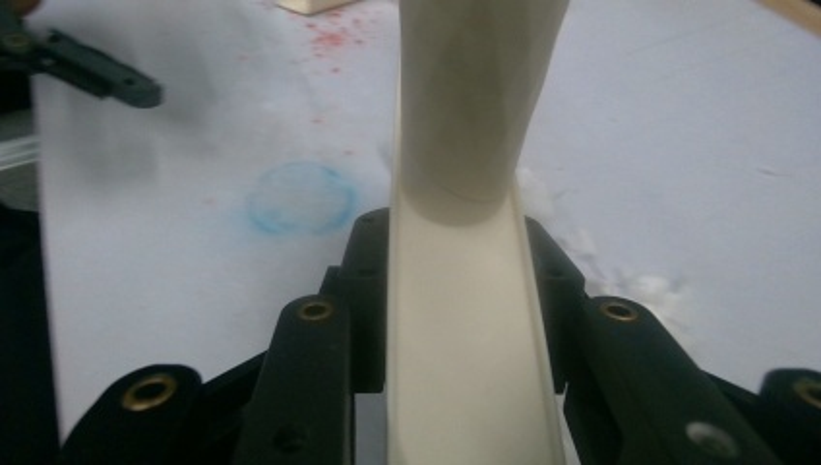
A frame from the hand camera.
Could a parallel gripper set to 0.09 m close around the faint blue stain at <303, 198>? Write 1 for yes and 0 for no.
1
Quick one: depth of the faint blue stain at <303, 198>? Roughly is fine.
0.20 m.
